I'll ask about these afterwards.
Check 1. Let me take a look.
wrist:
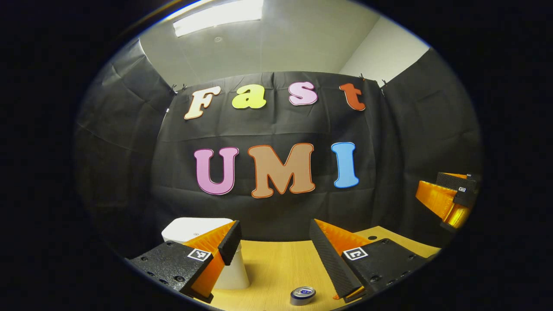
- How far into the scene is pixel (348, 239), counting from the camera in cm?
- 8.7 centimeters
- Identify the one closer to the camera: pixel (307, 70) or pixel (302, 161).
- pixel (302, 161)
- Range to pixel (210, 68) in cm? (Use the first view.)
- 164.4 centimeters
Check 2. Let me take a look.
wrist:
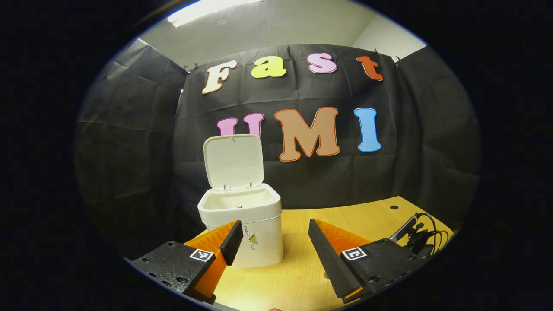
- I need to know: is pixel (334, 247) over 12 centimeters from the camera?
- no
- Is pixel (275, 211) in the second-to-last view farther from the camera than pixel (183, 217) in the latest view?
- no
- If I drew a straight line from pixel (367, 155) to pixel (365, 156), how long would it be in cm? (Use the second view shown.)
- 0.9 centimeters
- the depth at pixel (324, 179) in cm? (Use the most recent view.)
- 69.8 centimeters
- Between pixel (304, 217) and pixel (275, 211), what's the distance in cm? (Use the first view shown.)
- 15.8 centimeters
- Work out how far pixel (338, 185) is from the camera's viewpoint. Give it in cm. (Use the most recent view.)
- 68.5 centimeters
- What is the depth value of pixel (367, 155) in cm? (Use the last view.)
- 63.1 centimeters
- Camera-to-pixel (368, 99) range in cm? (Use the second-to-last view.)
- 69.3 centimeters
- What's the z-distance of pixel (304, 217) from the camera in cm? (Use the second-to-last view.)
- 64.9 centimeters
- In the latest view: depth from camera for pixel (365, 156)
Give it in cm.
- 63.3 centimeters
